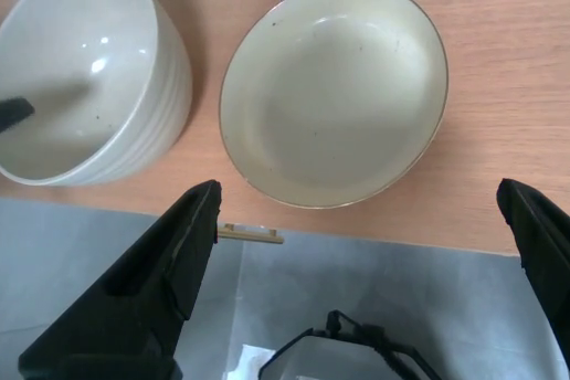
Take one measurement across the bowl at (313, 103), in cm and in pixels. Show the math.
Real span: about 15.0 cm
Edges: (220, 103), (444, 103)
Span in the image = 444 - 220 = 224 px
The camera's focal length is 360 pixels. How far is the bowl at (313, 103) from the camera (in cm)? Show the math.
Depth = focal length * real span / span in the image = 360 * 15.0 / 224 = 24.1 cm
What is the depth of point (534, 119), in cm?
21.5
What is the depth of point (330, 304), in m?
1.016
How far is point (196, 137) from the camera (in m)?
0.280
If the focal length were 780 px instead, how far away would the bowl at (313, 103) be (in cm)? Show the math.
Depth = focal length * real span / span in the image = 780 * 15.0 / 224 = 52.2 cm
